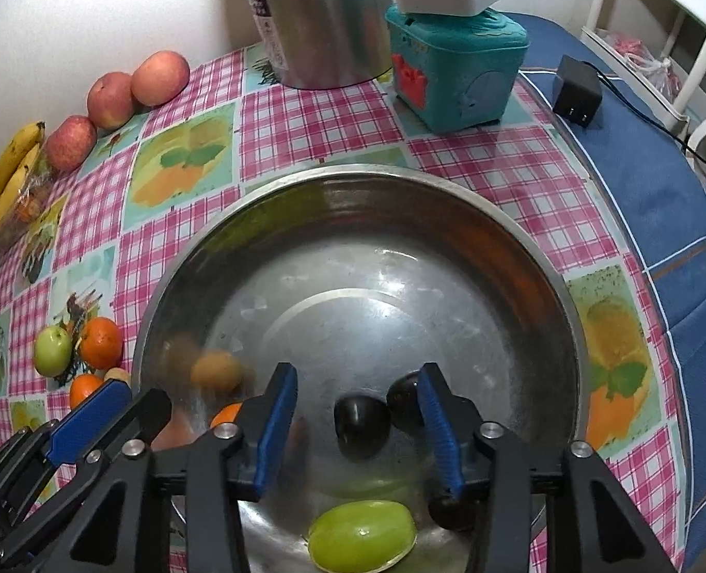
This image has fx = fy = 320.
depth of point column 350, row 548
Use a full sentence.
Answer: Seen from the camera, point column 350, row 548 lies at a depth of 0.100 m.
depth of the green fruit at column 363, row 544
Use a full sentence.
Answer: Seen from the camera, the green fruit at column 363, row 544 lies at a depth of 0.100 m.
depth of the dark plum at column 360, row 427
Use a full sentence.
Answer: Seen from the camera, the dark plum at column 360, row 427 lies at a depth of 0.124 m.
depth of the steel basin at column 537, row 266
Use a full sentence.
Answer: Seen from the camera, the steel basin at column 537, row 266 lies at a depth of 0.135 m.
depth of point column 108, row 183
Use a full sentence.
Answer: Seen from the camera, point column 108, row 183 lies at a depth of 0.247 m.
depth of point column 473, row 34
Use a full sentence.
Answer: Seen from the camera, point column 473, row 34 lies at a depth of 0.129 m.
